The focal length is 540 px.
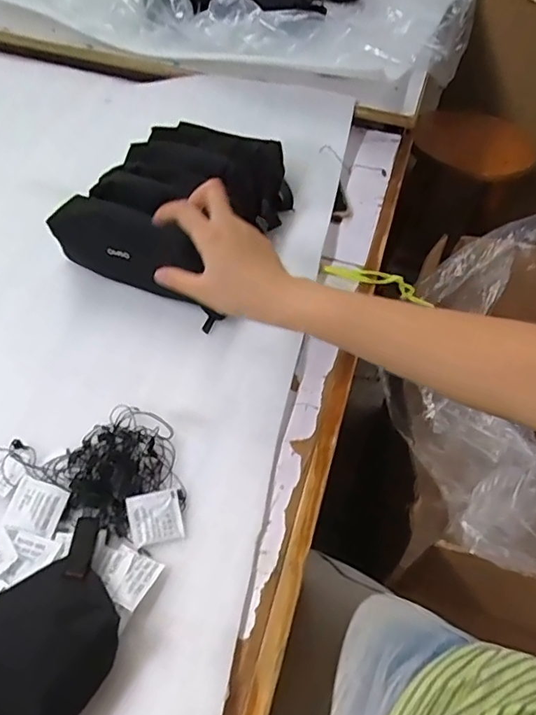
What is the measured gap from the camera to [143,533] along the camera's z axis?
1.406ft

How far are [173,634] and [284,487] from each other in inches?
5.70

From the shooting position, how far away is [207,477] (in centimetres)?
46.8

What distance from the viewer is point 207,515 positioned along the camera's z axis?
448 mm

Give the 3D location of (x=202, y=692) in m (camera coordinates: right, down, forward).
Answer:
(-0.044, 0.228, 0.369)

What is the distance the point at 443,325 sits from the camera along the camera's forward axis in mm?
407

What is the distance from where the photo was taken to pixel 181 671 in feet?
1.234

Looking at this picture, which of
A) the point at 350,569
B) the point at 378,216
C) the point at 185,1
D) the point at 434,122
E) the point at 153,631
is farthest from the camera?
the point at 434,122

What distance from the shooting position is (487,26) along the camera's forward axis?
4.237 feet

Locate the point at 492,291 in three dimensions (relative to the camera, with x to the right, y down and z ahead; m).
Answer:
(0.364, -0.107, 0.867)

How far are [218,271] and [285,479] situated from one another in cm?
19.0

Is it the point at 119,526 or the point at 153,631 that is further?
the point at 119,526

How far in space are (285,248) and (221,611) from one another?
40.7 centimetres

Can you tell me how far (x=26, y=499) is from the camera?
43.9 centimetres

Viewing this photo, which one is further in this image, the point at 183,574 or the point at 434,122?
the point at 434,122

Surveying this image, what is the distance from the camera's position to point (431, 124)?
1.282 metres

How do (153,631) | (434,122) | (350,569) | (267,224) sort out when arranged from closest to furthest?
(153,631) < (350,569) < (267,224) < (434,122)

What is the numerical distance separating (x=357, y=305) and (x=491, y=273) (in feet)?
2.033

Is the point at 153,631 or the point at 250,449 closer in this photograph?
the point at 153,631

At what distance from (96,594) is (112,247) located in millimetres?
341

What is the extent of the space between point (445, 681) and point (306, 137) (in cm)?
75.2

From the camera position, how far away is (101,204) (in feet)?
1.826

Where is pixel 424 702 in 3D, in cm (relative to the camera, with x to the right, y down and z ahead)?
(11.6, 25.6, 40.2)
